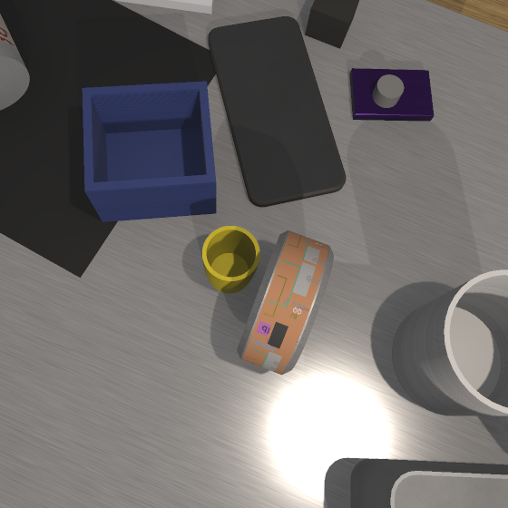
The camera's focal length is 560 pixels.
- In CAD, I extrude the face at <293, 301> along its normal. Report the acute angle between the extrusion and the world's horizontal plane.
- 80 degrees
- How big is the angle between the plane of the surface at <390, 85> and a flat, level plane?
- 0 degrees
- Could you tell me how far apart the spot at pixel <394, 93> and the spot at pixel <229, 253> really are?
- 0.173 m
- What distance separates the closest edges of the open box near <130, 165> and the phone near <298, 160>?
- 0.016 m
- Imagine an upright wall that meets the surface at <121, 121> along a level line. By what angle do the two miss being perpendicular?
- 90 degrees
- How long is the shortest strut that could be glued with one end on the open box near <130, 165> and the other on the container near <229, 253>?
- 0.026 m
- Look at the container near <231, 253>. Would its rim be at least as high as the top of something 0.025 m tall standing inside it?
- yes
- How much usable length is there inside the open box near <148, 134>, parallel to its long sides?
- 0.070 m
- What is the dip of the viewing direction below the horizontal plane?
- 73 degrees
